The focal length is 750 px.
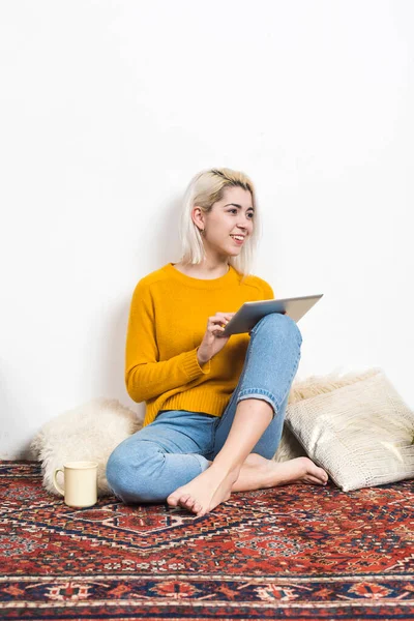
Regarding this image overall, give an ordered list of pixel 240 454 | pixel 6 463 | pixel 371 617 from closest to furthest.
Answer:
pixel 371 617, pixel 240 454, pixel 6 463

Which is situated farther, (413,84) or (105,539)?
(413,84)

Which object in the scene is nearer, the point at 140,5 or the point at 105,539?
the point at 105,539

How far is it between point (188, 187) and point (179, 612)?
1.34 meters

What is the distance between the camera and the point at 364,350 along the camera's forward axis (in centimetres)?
245

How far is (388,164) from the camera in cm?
244

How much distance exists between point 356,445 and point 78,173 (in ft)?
3.83

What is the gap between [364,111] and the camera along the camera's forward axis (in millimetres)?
2426

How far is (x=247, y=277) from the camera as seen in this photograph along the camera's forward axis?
2207mm

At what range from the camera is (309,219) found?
2.41 metres

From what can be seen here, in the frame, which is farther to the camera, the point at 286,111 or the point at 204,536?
the point at 286,111

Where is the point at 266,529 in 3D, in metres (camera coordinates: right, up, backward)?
(0.12, -0.45, -1.54)

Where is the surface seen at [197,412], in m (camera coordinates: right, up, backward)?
(-0.03, -0.27, -2.00)

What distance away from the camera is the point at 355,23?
241 cm

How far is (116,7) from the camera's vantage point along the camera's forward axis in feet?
7.54

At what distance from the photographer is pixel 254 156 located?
2373mm

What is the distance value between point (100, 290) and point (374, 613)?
1463 mm

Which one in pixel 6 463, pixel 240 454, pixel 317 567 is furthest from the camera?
pixel 6 463

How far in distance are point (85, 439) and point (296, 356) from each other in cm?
64

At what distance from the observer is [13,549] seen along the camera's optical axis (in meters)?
1.39

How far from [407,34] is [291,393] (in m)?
1.23

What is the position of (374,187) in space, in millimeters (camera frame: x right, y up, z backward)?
(547, 401, -2438)

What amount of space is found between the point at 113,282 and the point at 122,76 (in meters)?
0.64
